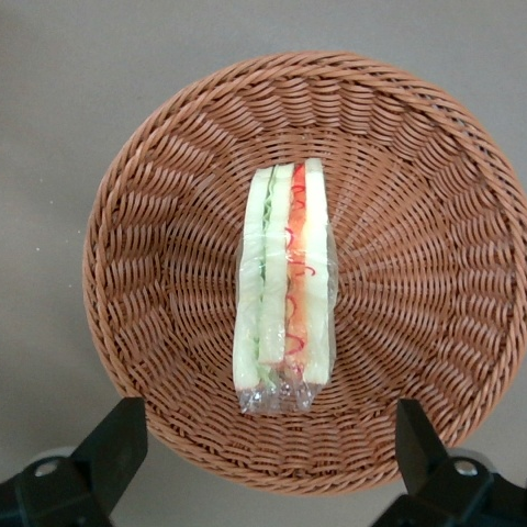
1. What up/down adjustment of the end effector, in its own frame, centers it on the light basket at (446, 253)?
Move 0.039 metres up.
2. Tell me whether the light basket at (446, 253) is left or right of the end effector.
Right, I think.
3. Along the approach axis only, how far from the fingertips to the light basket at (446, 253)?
0.152 metres along the approach axis.
